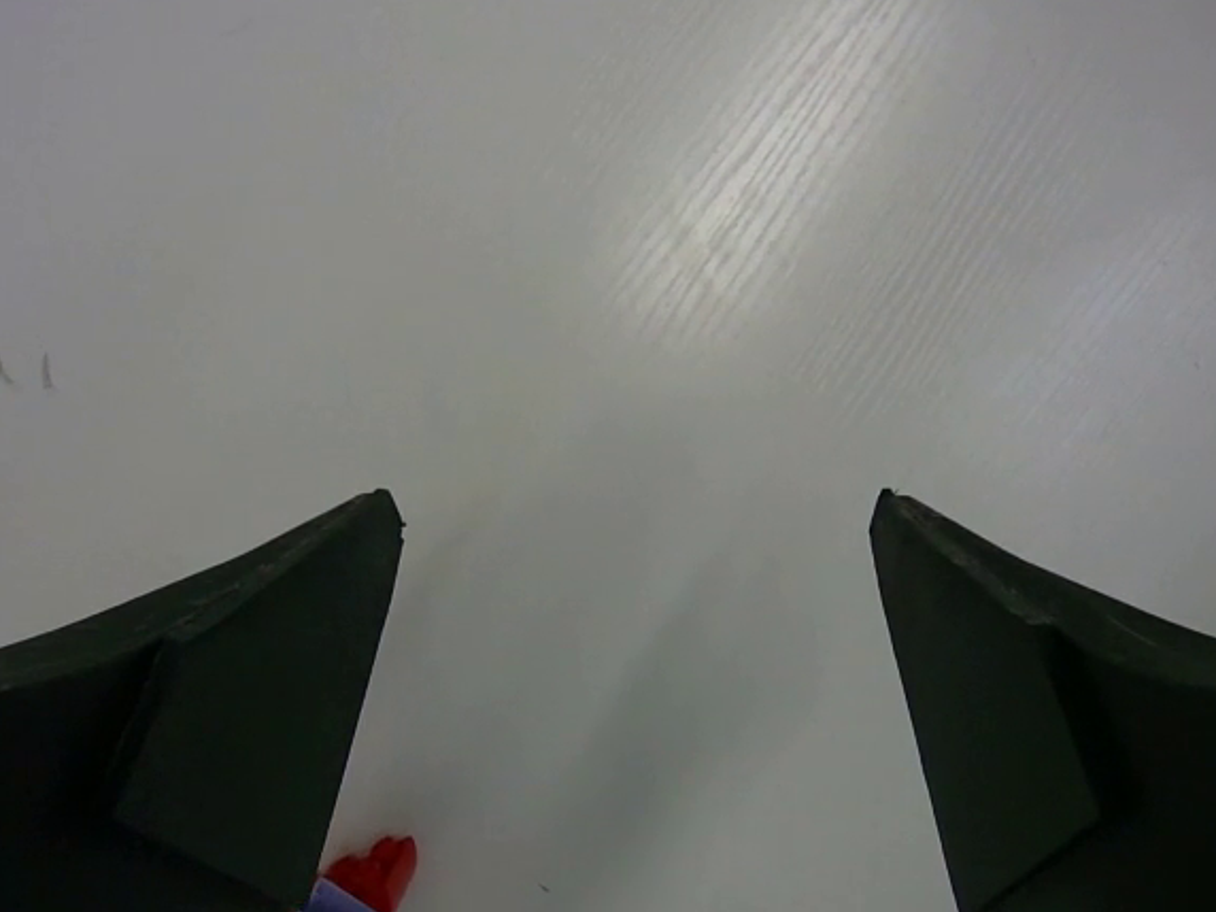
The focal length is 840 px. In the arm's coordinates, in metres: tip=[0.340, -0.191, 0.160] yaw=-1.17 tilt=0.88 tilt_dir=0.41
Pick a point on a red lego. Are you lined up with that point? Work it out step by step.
Red lego: pixel (375, 874)
Spot straight below the gripper: (653, 467)
Error right in the image: about -0.097 m
Error up in the image: about -0.137 m
Image right, in the arm's axes = (cos(yaw), sin(yaw)) = (cos(-1.17), sin(-1.17)) = (0.390, -0.921)
Image up, in the arm's axes = (-sin(yaw), cos(yaw)) = (0.921, 0.390)
Move = error right * image right + error up * image up = -0.097 * (0.390, -0.921) + (-0.137) * (0.921, 0.390) = (-0.164, 0.036) m
Target = tip + move = (0.340, -0.191) + (-0.164, 0.036) = (0.176, -0.155) m
Length of the move = sqrt((-0.164)^2 + 0.036^2) = 0.168 m
Lined up (within 0.02 m)? 0.168 >= 0.02, so no
